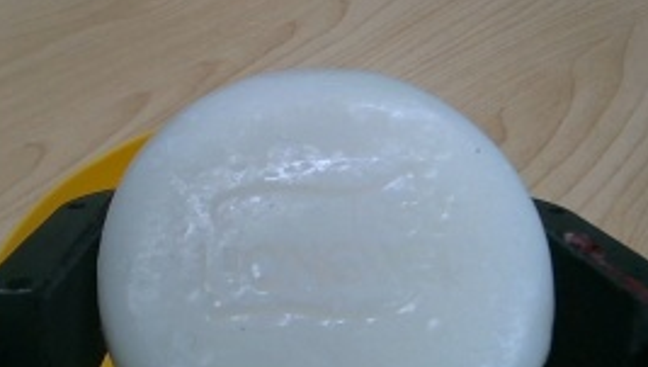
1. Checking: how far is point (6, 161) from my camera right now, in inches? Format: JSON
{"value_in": 7.9}
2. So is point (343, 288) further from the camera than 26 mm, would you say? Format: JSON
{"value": true}
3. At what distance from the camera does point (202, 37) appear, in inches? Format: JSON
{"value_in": 9.9}
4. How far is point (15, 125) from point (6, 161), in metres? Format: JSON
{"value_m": 0.018}
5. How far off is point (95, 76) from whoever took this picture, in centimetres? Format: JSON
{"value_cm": 22.9}
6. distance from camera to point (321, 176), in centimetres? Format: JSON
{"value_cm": 6.8}
